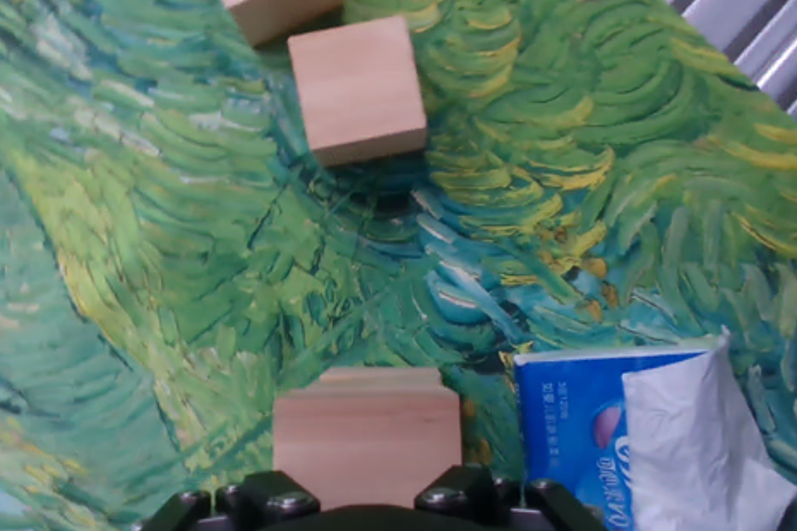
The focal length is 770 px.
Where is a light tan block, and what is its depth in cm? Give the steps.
Position in the image: (353, 67)
Edge pixels: (300, 103), (417, 81)
Size in the image = sqrt((417 - 300)^2 + (103 - 81)^2) = 119 px
True size: about 6.0 cm
Distance = focal length * true size / size in the image = 770 * 6.0 / 119 = 38.8 cm
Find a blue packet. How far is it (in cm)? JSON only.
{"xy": [568, 381], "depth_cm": 38.7}
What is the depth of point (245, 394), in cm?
43.6
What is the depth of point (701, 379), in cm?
38.0
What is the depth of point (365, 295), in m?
0.438
